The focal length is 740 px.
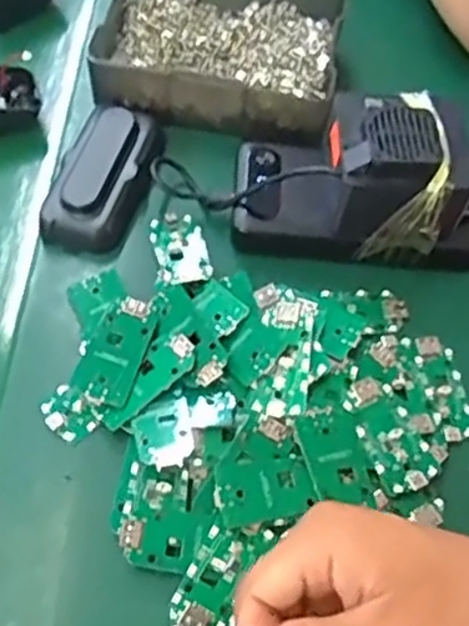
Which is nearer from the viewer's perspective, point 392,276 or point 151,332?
point 151,332

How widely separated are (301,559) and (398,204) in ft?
0.75

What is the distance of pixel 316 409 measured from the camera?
399mm

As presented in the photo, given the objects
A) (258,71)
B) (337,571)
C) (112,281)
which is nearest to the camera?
(337,571)

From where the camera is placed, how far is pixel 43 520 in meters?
0.38

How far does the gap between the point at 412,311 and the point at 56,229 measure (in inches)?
8.74

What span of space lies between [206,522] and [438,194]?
0.22 meters

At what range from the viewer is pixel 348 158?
41.5 centimetres

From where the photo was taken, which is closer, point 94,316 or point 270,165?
point 94,316

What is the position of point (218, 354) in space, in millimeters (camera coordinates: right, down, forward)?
(-9, 24, 409)

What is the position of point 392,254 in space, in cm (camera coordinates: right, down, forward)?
(9.8, -3.5, 46.4)

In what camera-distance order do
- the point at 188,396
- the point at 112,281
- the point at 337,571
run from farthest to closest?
the point at 112,281 > the point at 188,396 > the point at 337,571

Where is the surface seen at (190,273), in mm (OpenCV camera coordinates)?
(-26, -23, 440)

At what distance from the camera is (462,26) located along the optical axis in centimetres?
55.2

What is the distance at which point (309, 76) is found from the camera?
1.682ft

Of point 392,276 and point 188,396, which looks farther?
point 392,276

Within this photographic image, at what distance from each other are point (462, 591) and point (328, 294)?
0.731ft

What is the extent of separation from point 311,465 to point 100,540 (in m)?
0.12

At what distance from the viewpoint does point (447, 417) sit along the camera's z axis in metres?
0.42

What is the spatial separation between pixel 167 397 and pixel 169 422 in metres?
0.01

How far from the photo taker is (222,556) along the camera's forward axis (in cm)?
36.1

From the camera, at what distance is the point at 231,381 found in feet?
1.34

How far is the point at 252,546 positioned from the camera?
1.201 ft
